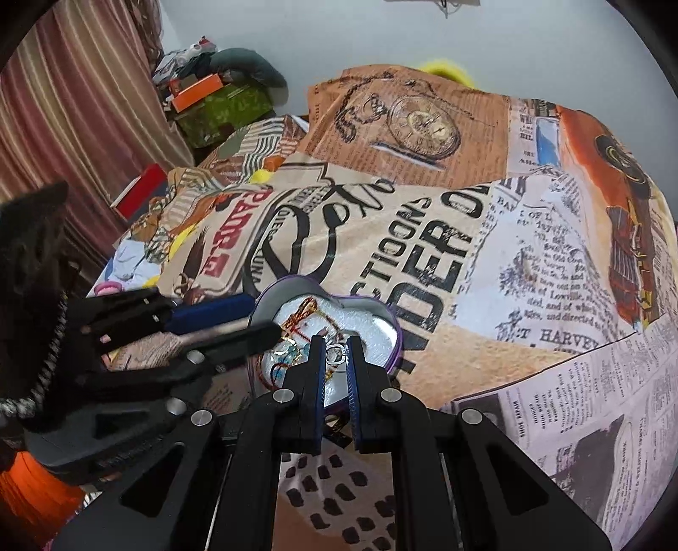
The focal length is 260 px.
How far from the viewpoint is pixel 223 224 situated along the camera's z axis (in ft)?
0.868

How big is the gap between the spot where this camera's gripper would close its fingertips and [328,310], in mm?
49

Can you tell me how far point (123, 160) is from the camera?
1105 mm

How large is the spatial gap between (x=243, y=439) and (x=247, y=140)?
102.8cm

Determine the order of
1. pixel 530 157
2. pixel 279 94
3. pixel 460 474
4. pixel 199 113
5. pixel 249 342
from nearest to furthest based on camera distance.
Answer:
pixel 460 474, pixel 249 342, pixel 530 157, pixel 199 113, pixel 279 94

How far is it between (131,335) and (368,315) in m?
0.147

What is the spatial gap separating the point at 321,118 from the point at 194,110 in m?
1.187

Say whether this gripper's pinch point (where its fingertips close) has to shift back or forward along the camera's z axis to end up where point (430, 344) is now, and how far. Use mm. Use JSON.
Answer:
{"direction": "forward", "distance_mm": 36}

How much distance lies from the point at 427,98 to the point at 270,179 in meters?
0.329

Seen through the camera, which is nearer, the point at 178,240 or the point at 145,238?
the point at 178,240

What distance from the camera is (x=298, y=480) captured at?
0.113 meters

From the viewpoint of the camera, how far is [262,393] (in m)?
0.151

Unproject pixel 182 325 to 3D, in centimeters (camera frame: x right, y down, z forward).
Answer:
(-8.4, 2.6, 13.1)

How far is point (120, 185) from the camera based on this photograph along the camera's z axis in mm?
1143

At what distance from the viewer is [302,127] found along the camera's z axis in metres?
0.753

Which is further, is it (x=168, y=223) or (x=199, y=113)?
(x=199, y=113)

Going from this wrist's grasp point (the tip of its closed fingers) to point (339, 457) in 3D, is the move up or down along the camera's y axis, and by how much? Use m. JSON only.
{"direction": "down", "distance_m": 0.061}

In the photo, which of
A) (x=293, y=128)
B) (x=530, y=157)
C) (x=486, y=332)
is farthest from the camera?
(x=293, y=128)

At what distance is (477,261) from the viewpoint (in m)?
0.180

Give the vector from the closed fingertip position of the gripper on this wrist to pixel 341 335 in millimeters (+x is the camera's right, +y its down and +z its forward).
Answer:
(6, -2, 34)

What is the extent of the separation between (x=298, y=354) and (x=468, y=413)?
0.382 ft

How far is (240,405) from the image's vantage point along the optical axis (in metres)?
0.169

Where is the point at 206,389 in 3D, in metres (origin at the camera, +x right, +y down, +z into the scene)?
(-0.052, 0.046, 0.095)

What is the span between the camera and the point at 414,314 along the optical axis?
179mm

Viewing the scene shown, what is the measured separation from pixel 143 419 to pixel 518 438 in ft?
0.541

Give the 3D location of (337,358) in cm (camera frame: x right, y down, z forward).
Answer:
(0.4, 4.8, 15.6)

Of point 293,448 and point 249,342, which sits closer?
point 293,448
